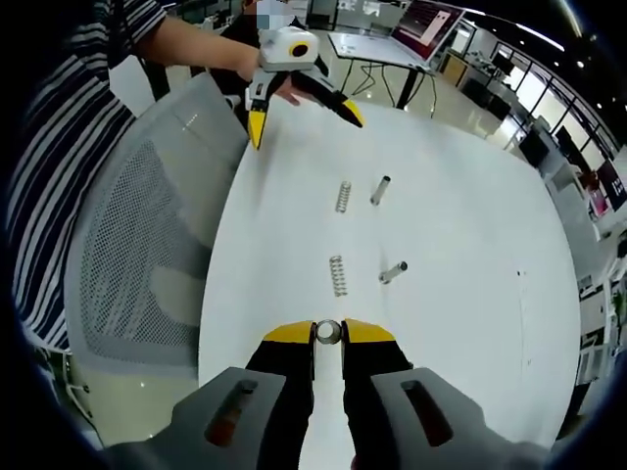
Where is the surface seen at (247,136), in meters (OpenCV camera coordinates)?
(-0.153, -0.192, 0.372)

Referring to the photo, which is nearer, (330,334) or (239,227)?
(330,334)

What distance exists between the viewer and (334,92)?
25.5 centimetres

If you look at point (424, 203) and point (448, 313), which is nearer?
point (448, 313)

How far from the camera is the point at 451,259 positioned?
0.951 ft

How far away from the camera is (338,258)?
27.1cm

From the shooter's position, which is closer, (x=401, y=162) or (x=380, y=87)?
(x=401, y=162)

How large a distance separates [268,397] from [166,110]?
1.106 feet

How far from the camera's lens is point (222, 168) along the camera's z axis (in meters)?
0.326

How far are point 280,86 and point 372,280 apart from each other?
318 mm

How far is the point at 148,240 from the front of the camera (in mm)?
206

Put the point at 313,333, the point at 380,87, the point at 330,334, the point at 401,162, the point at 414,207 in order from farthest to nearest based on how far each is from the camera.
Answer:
the point at 380,87, the point at 401,162, the point at 414,207, the point at 330,334, the point at 313,333

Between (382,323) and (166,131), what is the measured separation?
0.398 meters

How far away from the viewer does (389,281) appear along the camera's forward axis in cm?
26.5

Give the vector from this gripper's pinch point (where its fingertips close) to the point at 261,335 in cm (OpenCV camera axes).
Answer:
(-7.7, 6.2, 9.0)

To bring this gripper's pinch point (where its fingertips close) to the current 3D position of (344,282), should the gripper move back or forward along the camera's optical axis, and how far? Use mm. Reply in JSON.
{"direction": "forward", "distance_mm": 130}

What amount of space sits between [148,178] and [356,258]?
31.2 cm

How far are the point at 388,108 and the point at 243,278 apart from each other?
55.6 cm

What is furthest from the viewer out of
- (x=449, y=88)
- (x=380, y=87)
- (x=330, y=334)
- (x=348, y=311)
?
(x=449, y=88)

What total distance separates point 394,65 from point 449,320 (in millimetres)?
584

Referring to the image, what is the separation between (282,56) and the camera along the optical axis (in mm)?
195

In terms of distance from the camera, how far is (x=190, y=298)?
0.252m

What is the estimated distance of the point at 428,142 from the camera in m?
0.438

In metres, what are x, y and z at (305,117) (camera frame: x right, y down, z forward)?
(-0.039, -0.259, 0.421)

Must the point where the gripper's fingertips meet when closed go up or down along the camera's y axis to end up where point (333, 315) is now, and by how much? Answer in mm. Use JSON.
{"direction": "down", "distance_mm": 41}

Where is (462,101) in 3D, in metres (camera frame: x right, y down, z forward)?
(2.781, -2.566, 2.786)

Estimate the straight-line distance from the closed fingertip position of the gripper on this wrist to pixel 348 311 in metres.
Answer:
0.125
